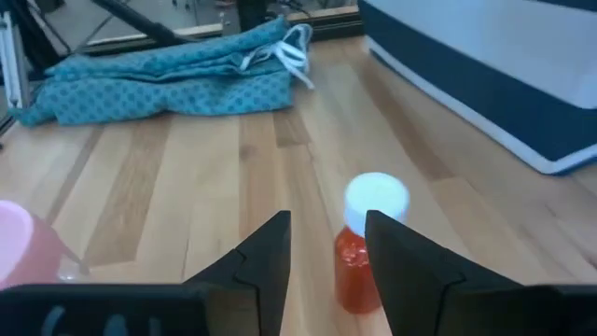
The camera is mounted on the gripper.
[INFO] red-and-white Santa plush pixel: not in this picture
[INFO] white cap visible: Y
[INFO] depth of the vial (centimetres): 16.0
